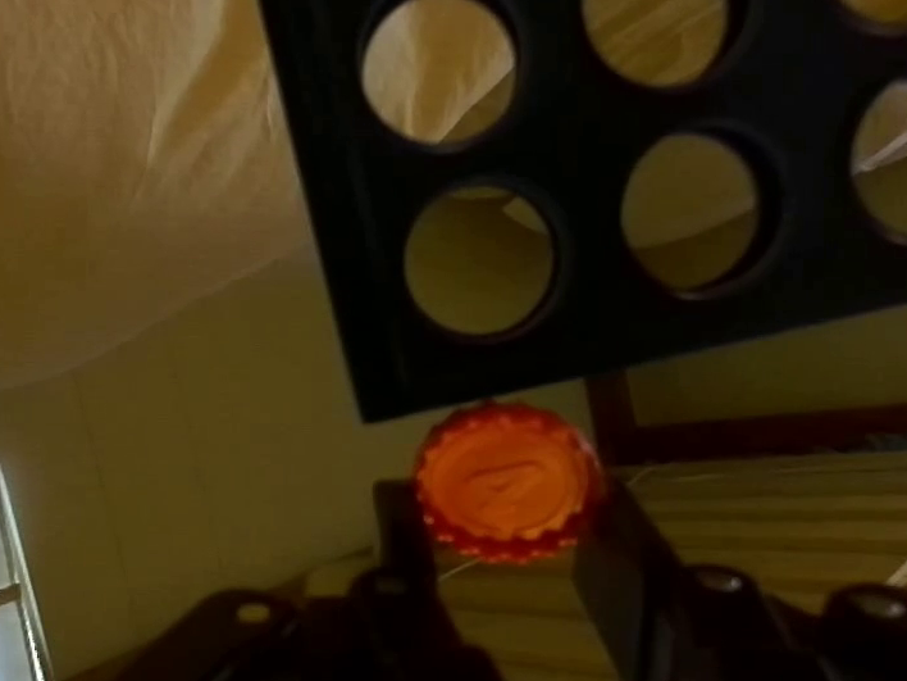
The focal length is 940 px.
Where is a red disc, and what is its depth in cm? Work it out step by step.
Position in the image: (509, 484)
Endpoints: (413, 479), (605, 487)
Span in pixels = sqrt((605 - 413)^2 + (487 - 479)^2) = 192 px
Physical span: about 3.2 cm
Depth = focal length * physical span / span in pixels = 940 * 3.2 / 192 = 15.7 cm
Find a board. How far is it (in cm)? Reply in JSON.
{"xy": [587, 241], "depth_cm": 14.7}
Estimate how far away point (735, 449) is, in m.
1.841
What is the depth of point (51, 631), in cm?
132.3
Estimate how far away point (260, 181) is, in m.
0.475
